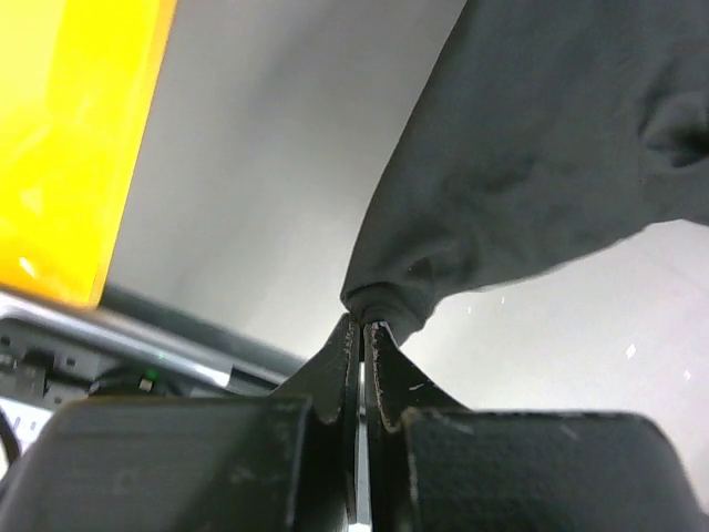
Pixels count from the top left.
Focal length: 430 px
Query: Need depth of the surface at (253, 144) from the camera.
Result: approximately 234 mm
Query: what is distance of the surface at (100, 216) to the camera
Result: approximately 247 mm
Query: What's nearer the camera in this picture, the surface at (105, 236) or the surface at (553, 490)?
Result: the surface at (553, 490)
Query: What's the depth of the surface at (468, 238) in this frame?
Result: approximately 261 mm
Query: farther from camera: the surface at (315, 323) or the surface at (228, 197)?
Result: the surface at (315, 323)
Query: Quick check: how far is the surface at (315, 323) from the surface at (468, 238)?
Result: approximately 116 mm
